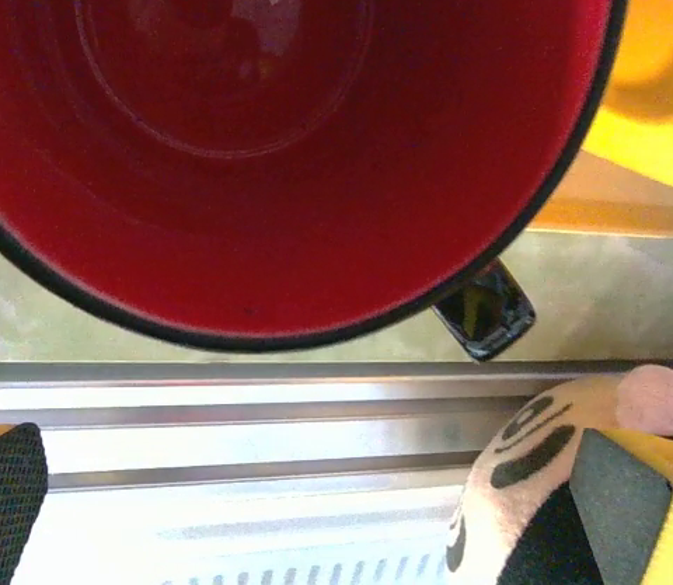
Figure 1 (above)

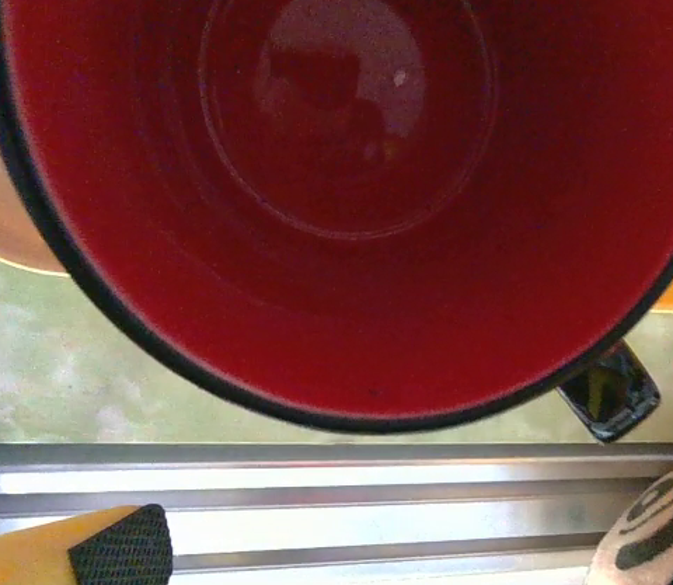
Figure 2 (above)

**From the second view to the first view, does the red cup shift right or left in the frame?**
Left

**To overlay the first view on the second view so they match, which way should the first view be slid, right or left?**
Right

